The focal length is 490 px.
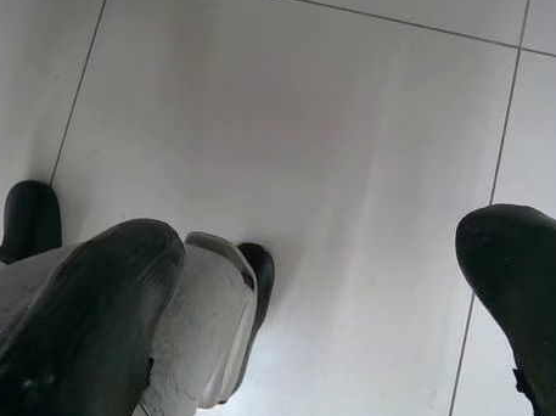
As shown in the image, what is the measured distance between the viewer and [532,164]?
63.9cm

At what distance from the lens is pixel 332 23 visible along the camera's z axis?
2.141 ft

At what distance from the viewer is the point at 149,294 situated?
0.087 metres

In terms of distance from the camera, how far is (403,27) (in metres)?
0.651

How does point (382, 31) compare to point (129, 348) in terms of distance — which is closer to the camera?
point (129, 348)

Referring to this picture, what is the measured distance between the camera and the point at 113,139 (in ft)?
2.128

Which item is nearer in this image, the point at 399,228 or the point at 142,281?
the point at 142,281

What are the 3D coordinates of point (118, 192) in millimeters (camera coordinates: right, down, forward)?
(-209, -20, 645)

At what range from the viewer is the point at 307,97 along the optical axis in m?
0.646

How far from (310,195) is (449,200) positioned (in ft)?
0.593

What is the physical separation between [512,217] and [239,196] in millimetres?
559

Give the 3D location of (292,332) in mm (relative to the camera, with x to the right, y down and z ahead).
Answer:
(18, 158, 635)

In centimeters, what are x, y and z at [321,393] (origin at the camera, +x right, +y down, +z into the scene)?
(5.5, 23.4, 63.2)

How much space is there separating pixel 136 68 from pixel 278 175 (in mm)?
241

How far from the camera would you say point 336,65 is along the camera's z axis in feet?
2.133

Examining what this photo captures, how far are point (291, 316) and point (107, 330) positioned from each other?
0.579 m

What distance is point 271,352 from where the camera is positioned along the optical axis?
2.082 feet

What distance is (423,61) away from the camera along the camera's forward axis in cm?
65.1

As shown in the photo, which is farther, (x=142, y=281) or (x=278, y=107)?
(x=278, y=107)

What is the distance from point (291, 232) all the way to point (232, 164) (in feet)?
0.384

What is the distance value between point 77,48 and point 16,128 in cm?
13.6
